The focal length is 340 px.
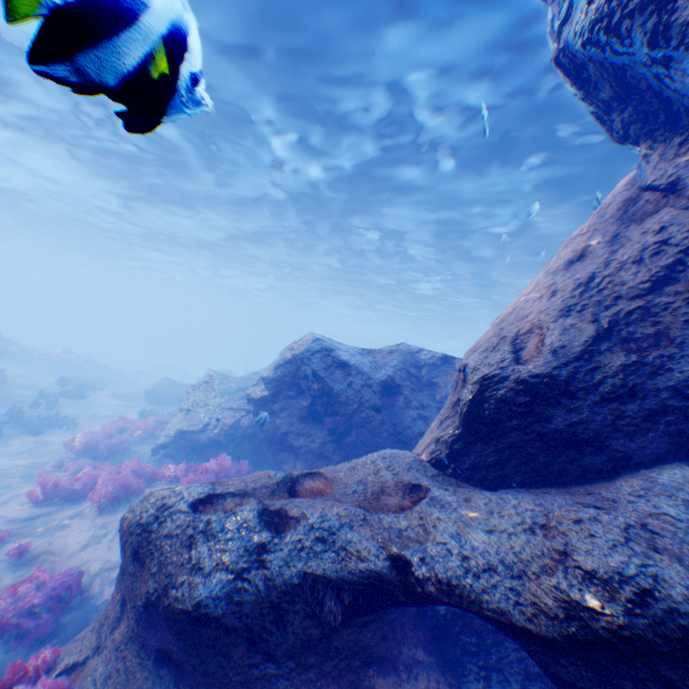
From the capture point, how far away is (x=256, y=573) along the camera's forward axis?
3.47m

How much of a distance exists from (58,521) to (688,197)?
38.8 ft

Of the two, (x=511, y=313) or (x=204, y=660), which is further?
(x=511, y=313)

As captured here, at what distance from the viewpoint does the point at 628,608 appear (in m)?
2.46

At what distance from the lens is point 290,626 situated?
11.3ft

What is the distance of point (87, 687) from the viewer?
4.07 meters

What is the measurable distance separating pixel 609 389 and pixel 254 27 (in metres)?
11.3

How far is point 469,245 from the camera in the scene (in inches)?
758

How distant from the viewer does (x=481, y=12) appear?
7.48 metres

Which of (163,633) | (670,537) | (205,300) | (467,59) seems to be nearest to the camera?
(670,537)

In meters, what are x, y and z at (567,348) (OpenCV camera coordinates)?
(2.42, 0.04, 3.74)

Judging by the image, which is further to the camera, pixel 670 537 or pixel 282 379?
pixel 282 379

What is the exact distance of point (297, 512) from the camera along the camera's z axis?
401 cm

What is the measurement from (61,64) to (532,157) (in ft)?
45.2

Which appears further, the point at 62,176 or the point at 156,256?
the point at 156,256

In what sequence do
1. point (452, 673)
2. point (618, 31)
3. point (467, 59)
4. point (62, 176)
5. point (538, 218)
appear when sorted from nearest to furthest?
point (618, 31) → point (452, 673) → point (467, 59) → point (538, 218) → point (62, 176)

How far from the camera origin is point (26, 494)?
29.6 feet

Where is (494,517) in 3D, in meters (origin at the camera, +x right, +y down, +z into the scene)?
(1.50, 1.73, 3.45)

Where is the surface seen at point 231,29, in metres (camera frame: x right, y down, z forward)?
(-2.96, -8.28, 9.05)

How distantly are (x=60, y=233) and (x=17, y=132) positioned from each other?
76.8 ft

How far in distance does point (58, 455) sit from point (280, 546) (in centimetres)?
1339

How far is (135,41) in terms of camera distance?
1.12 metres

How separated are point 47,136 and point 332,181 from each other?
13932mm
